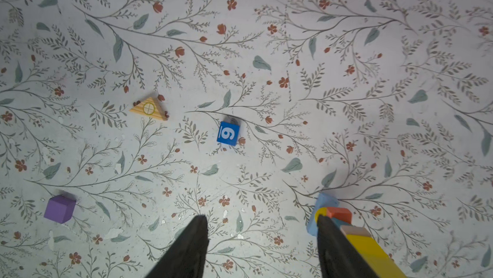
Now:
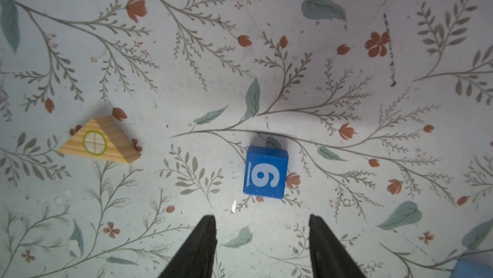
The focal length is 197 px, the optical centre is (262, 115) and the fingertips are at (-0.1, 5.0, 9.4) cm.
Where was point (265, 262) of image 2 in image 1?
[223, 185]
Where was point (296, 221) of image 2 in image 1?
[241, 163]
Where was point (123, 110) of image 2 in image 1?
[163, 96]
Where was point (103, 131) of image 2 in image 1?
[154, 103]
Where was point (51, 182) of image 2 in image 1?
[115, 128]
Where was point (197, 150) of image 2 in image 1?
[196, 120]
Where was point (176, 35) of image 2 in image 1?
[196, 65]
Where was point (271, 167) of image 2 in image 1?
[231, 129]
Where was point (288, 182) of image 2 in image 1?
[239, 142]
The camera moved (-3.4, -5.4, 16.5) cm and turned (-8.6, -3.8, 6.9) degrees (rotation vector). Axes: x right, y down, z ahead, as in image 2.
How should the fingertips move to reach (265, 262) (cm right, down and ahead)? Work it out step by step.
In image 1: (223, 185)
Lens distortion: small
Corrected for the turn = (223, 185) rotated by (8.6, 3.8, -6.9) degrees = (244, 156)
Disparity in y = 156 - 262 = -106 px
Pixels from centre = 156 - 115 = 41 px
Depth = (focal length · move down - pixels from centre · move ahead) / disparity = (197 · (-5.4) - 41 · 16.5) / (-106) = (-1063.8 - 676.5) / (-106) = -1740.3 / (-106) = 16.4 cm
Right of the camera ≈ 0.3 cm
Down from the camera ≈ 11.5 cm
Offset = (right, down, depth) - fingertips = (0.3, 11.5, 16.4) - (-0.1, 5.0, 9.4) = (0.4, 6.5, 7.0) cm
If I closed now, would that point be between the fingertips? no
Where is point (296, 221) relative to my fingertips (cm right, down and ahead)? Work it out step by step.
In image 1: (241, 163)
Lens distortion: small
Corrected for the turn = (241, 163) rotated by (8.6, 3.8, -6.9) degrees = (258, 134)
Disparity in y = 134 - 221 = -87 px
Pixels from centre = 134 - 115 = 19 px
Depth = (focal length · move down - pixels from centre · move ahead) / disparity = (197 · (-5.4) - 19 · 16.5) / (-87) = (-1063.8 - 313.5) / (-87) = -1377.3 / (-87) = 15.8 cm
Right of the camera ≈ 2.8 cm
Down from the camera ≈ 8.1 cm
Offset = (right, down, depth) - fingertips = (2.8, 8.1, 15.8) - (-0.1, 5.0, 9.4) = (2.9, 3.1, 6.4) cm
If I closed now, would that point be between the fingertips? no
